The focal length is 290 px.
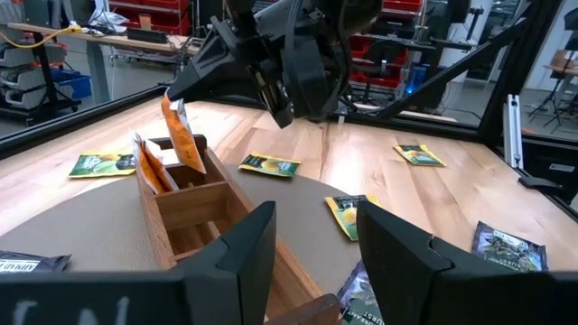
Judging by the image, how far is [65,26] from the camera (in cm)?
199.7

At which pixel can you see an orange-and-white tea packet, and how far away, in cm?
[181, 135], 25.8 cm

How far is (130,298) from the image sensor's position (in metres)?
0.04

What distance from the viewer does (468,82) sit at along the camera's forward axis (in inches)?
136.51

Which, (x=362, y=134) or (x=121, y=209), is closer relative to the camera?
(x=121, y=209)

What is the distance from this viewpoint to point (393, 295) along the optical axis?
3.03 inches

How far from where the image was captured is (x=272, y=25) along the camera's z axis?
24.1 cm

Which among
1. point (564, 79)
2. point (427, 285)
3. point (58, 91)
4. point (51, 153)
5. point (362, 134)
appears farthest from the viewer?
point (564, 79)

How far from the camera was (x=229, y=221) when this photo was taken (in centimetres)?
27.4

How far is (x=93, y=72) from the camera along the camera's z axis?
94.37 inches

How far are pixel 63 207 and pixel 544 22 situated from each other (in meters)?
0.76

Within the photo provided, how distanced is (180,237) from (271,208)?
19.1 cm

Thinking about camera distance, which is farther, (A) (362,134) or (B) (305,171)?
(A) (362,134)

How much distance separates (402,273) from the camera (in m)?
0.07

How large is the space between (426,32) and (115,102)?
3.78 m

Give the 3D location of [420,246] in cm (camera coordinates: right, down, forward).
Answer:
(3.0, 1.9, 6.9)

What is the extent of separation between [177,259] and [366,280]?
0.15 m

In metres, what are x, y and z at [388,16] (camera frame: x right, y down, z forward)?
(1.160, -1.770, 3.464)
